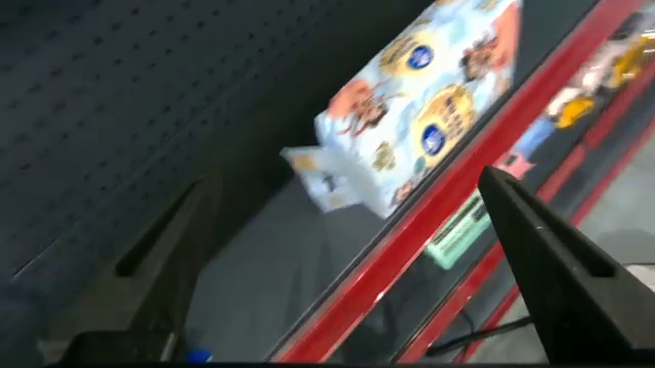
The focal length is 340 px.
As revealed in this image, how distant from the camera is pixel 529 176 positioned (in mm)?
720

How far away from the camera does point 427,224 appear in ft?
1.077

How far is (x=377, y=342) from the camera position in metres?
0.674

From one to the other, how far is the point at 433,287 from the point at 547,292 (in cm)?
64.0

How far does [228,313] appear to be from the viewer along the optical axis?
13.96 inches

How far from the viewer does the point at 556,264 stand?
0.277ft

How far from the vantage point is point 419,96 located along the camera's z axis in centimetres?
27.0

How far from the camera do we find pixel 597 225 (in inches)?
42.47

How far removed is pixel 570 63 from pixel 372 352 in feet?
1.901

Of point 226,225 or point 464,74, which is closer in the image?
point 464,74

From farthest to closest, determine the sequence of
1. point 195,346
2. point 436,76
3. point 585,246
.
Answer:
point 195,346 → point 436,76 → point 585,246

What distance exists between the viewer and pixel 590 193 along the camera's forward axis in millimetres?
1043

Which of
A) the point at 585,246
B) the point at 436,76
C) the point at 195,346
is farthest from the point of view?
the point at 195,346

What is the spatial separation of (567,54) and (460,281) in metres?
0.452

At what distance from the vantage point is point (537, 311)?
0.092 m

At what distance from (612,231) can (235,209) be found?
1206mm

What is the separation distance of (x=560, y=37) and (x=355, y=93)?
0.270 metres

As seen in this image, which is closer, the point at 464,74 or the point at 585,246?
the point at 585,246

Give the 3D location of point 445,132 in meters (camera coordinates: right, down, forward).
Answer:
(0.107, -0.051, 0.301)

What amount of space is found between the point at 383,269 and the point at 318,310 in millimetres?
71

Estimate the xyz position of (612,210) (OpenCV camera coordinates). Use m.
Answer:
(0.929, 0.065, 1.085)

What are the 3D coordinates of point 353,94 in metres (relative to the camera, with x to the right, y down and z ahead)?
(0.023, -0.079, 0.280)

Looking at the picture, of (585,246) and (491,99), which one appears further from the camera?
(491,99)
